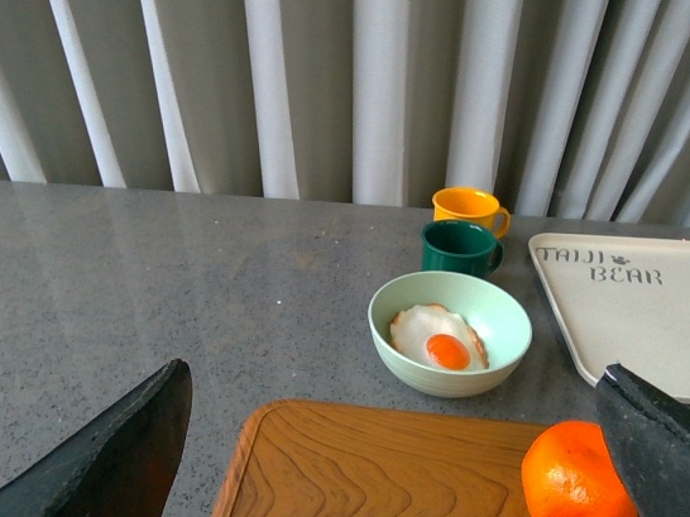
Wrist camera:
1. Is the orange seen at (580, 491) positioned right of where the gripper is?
Yes.
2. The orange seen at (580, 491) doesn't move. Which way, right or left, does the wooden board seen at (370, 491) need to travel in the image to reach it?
Right.
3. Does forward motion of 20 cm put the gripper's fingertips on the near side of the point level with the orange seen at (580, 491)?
No.
